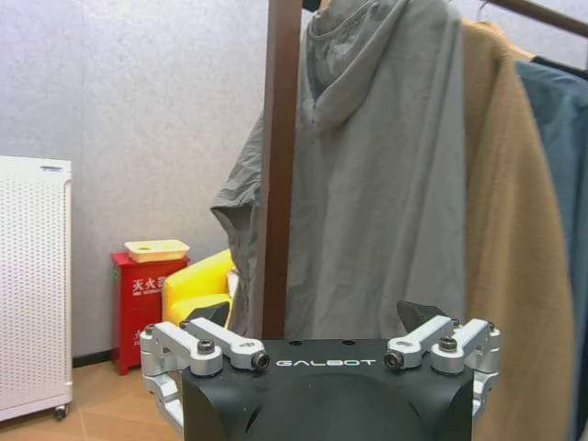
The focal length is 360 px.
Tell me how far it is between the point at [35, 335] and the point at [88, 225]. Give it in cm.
about 57 centimeters
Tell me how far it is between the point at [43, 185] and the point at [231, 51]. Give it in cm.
about 126 centimeters
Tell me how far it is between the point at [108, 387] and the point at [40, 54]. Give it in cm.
about 154 centimeters
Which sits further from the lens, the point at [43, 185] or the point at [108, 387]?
the point at [108, 387]
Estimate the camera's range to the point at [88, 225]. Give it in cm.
about 177 centimeters
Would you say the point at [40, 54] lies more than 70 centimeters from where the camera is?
yes
